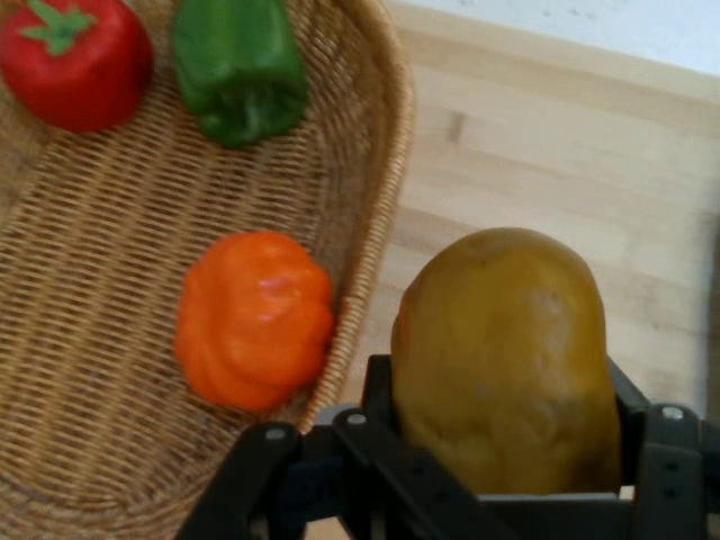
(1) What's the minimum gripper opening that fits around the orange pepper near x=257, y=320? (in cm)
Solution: 7.3 cm or so.
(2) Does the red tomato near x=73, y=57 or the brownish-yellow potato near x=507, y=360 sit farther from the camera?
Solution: The red tomato, I'd say.
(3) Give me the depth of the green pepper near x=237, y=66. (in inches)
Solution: It's 13.4 in away.
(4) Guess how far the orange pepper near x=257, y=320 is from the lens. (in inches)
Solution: Estimated at 11.3 in.
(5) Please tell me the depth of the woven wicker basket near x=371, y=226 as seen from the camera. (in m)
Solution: 0.302 m from the camera.
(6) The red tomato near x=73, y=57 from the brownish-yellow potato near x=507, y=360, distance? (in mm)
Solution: Just about 299 mm.
